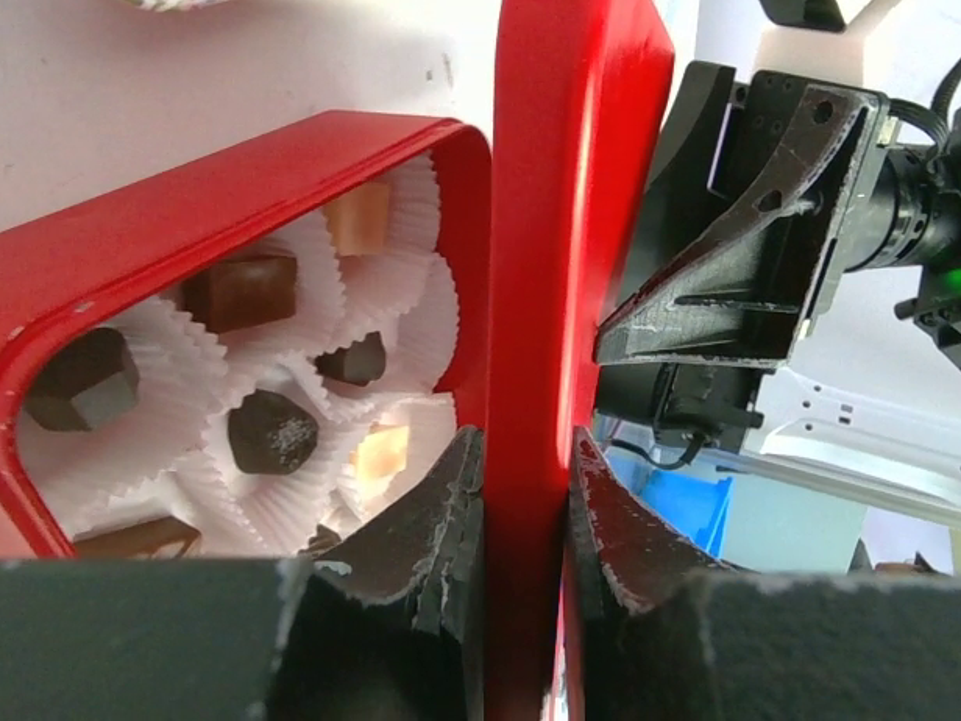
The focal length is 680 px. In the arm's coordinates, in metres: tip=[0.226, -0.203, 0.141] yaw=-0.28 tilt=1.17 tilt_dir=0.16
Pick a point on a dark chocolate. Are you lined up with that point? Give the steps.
Dark chocolate: at (85, 384)
Spot straight below the gripper: (199, 349)
Error right in the picture ≈ -0.030 m
Error up in the picture ≈ 0.003 m
Picture right, in the arm's axes = (cos(yaw), sin(yaw)) = (cos(-0.28), sin(-0.28)) = (0.961, -0.276)
Picture up, in the arm's axes = (-sin(yaw), cos(yaw)) = (0.276, 0.961)
Move = error right * picture right + error up * picture up = -0.030 * (0.961, -0.276) + 0.003 * (0.276, 0.961) = (-0.028, 0.011) m
New position = tip + move = (0.226, -0.203) + (-0.028, 0.011) = (0.198, -0.192) m
Distance to move = sqrt((-0.028)^2 + 0.011^2) = 0.030 m
Lined up (within 0.02 m)? 0.030 >= 0.02, so no
